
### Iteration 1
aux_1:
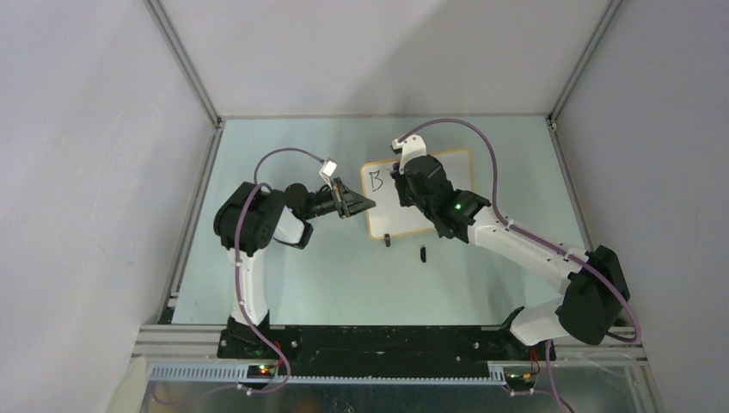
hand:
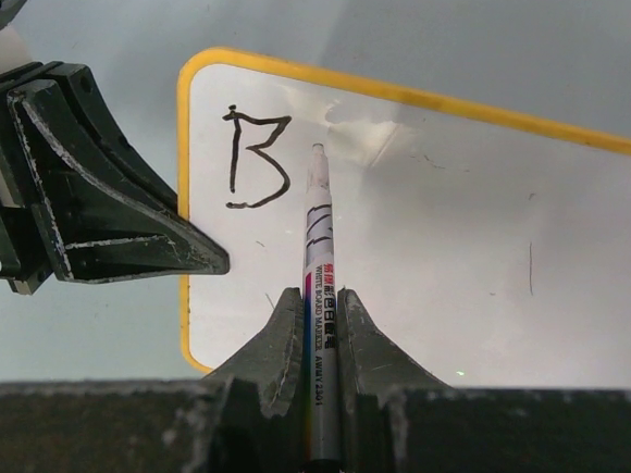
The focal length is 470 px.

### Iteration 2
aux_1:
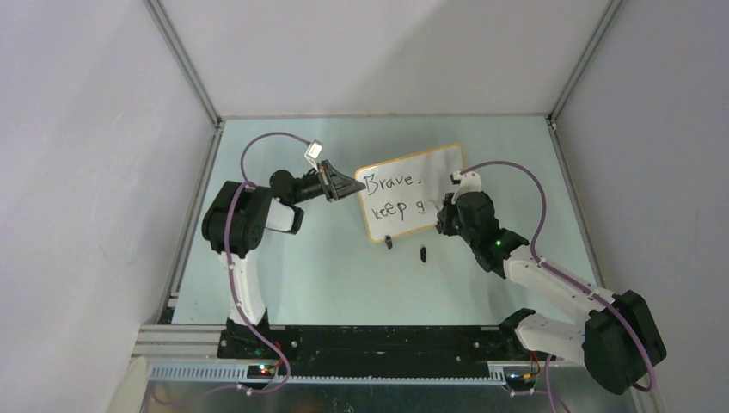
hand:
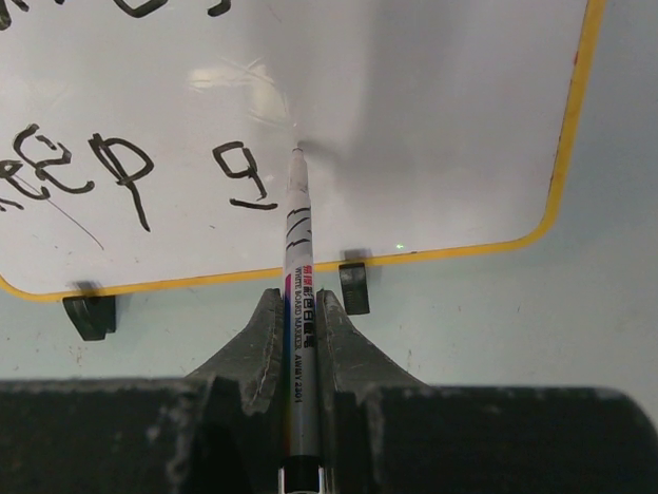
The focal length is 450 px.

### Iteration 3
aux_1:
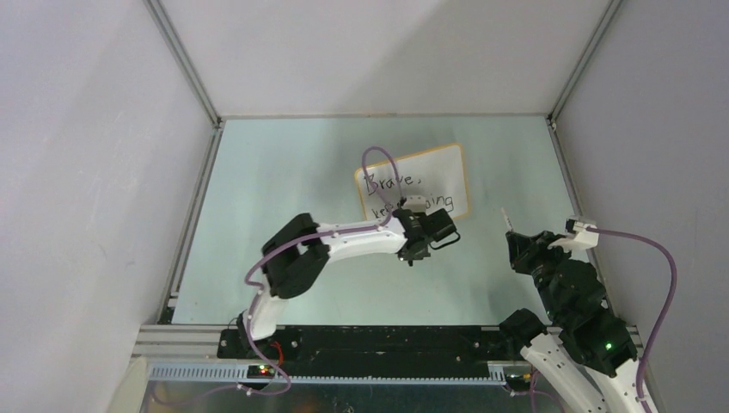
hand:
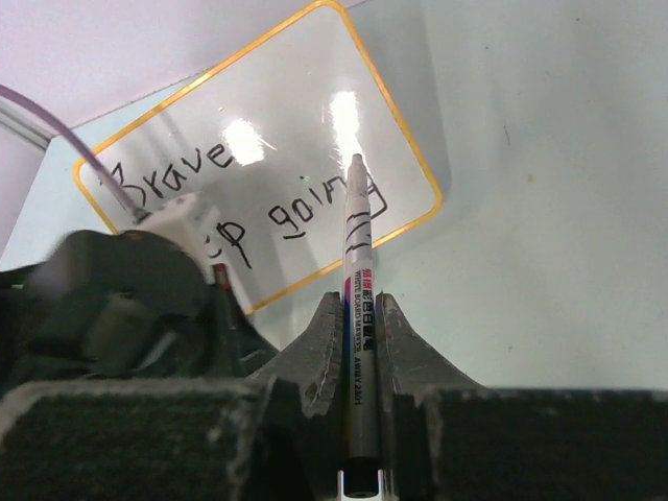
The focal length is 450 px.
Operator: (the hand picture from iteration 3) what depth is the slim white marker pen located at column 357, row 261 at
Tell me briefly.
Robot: Somewhere near 14.0 centimetres.
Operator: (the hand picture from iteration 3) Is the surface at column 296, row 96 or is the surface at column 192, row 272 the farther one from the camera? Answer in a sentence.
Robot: That would be the surface at column 296, row 96.
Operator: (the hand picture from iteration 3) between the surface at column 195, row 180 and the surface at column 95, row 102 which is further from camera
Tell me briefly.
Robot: The surface at column 95, row 102, by depth.
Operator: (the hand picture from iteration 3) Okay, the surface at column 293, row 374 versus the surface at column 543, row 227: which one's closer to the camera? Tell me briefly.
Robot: the surface at column 293, row 374
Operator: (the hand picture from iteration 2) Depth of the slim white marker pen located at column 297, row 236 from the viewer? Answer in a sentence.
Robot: I'd estimate 14.1 centimetres.
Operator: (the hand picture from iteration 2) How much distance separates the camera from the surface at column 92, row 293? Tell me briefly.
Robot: Depth: 24.6 centimetres.
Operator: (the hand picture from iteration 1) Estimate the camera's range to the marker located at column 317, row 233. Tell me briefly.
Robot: Looks like 14.6 centimetres.
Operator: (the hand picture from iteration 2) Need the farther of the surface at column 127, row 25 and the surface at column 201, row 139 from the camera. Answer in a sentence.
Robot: The surface at column 201, row 139 is further away.
